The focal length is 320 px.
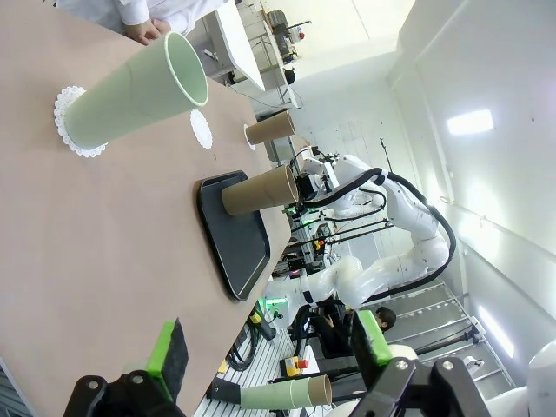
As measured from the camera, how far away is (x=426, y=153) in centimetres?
422.0

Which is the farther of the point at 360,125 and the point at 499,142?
the point at 360,125

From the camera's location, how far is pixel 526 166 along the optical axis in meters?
2.047

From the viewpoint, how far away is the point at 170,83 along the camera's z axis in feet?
0.841

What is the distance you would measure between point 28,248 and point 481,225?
12.808ft

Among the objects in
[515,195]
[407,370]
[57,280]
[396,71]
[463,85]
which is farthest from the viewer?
[396,71]

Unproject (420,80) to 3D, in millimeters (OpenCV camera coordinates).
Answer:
(1994, -1809, 3660)

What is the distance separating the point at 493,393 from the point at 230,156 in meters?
4.023

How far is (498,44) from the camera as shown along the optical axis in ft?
6.134

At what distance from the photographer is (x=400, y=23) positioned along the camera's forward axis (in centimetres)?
391.2

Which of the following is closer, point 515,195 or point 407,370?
point 407,370

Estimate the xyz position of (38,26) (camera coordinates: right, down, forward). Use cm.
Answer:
(-27.8, -22.5, 25.1)

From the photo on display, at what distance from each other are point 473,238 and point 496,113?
5.564 ft

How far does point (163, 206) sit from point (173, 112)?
215mm

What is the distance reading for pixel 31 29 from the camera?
0.240m

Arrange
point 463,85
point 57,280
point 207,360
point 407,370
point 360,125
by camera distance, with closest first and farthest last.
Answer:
point 407,370 < point 57,280 < point 207,360 < point 463,85 < point 360,125

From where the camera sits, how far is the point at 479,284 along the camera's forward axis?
3530 millimetres

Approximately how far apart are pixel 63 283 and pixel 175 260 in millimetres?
222

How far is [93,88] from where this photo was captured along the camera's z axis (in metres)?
0.287

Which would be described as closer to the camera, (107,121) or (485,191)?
(107,121)

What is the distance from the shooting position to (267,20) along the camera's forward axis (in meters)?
4.176

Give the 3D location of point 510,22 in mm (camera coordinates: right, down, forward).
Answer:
(1849, -1494, 1585)

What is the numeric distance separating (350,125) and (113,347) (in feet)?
16.973
